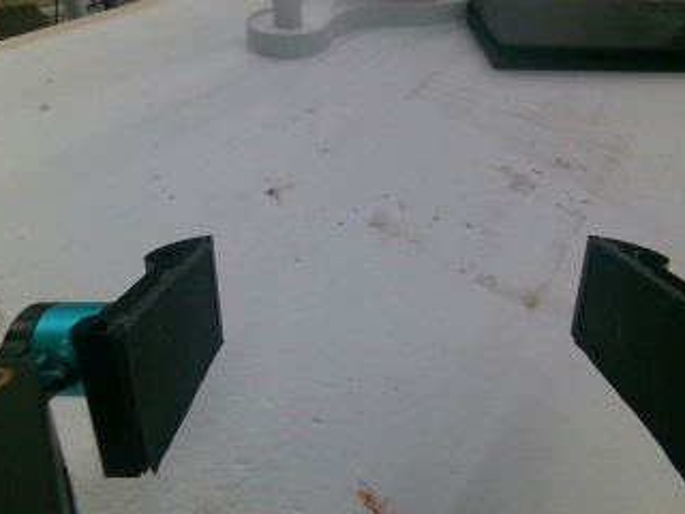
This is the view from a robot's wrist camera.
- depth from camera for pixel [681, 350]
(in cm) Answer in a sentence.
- Seen from the camera, pixel [681, 350] lies at a depth of 7.2 cm.
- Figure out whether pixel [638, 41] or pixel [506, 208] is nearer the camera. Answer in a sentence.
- Between pixel [506, 208] and pixel [638, 41], the one closer to the camera is pixel [506, 208].
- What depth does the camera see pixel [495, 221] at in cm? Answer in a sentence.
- As far as I can tell, pixel [495, 221] is 20.1 cm from the camera.
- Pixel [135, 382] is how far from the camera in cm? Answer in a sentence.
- Along the camera's viewing axis, pixel [135, 382] is 7.0 cm out.
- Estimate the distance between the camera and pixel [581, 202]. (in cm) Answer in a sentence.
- The distance from the camera to pixel [581, 202] is 21.1 cm.
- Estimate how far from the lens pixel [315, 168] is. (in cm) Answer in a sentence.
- Relative to the camera, pixel [315, 168] sits at a depth of 22.8 cm.
